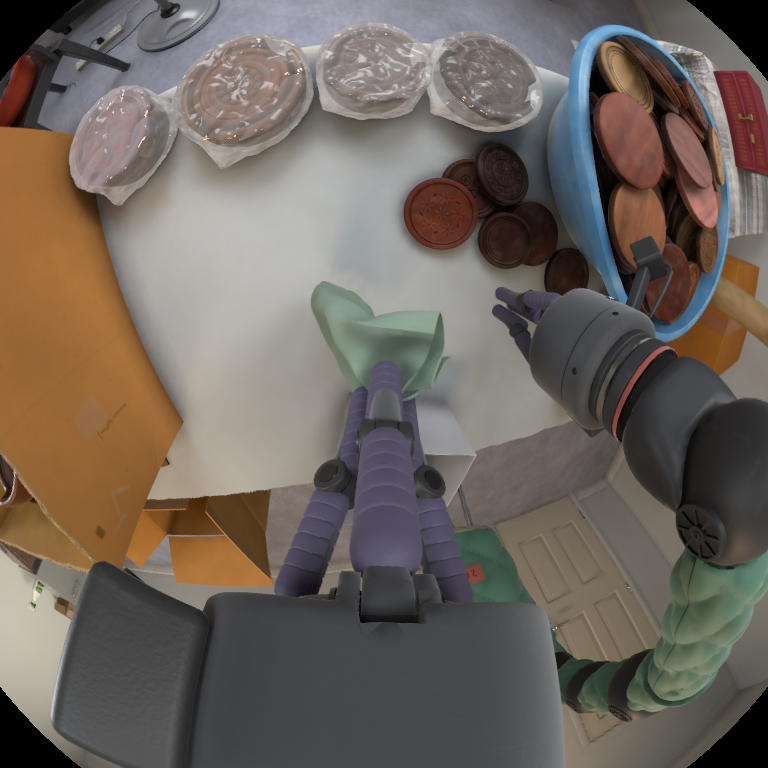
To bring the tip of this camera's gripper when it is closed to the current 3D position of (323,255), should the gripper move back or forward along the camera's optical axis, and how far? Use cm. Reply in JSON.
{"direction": "forward", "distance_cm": 15.7}

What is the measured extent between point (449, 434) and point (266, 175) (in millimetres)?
355

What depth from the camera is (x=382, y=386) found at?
112mm

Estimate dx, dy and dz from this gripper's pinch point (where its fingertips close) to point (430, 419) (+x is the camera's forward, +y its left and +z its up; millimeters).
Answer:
(232, -58, -36)

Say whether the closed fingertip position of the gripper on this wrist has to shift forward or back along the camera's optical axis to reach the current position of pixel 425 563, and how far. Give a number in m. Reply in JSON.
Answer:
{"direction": "back", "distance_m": 0.049}

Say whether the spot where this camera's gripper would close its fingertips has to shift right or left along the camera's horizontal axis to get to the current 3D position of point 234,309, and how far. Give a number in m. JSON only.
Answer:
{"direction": "left", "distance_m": 0.169}

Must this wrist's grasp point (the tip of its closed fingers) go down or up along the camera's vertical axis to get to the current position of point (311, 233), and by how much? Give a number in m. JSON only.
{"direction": "up", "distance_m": 0.166}

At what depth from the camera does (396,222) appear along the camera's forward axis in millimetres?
282

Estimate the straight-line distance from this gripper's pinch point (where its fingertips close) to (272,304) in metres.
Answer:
0.23

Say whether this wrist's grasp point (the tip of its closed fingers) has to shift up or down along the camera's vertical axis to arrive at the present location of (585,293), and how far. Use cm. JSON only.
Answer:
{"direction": "up", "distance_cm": 6.6}

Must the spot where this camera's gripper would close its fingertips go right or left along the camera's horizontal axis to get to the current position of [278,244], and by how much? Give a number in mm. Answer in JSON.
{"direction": "left", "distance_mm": 111}

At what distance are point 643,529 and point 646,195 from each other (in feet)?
9.47

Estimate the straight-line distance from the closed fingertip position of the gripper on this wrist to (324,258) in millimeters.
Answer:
222

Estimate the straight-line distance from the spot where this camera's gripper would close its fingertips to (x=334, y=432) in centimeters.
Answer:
29.1

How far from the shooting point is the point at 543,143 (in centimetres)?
24.3

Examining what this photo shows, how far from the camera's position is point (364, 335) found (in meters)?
0.13

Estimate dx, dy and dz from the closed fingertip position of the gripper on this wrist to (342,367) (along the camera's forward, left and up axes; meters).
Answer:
(0.032, 0.023, 0.018)

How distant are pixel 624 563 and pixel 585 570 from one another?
1.241 feet

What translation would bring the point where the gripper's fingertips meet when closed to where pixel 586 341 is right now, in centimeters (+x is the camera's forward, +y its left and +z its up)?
(0.1, -10.9, 3.2)

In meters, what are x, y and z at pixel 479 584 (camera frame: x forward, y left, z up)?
(0.485, -0.195, -0.410)
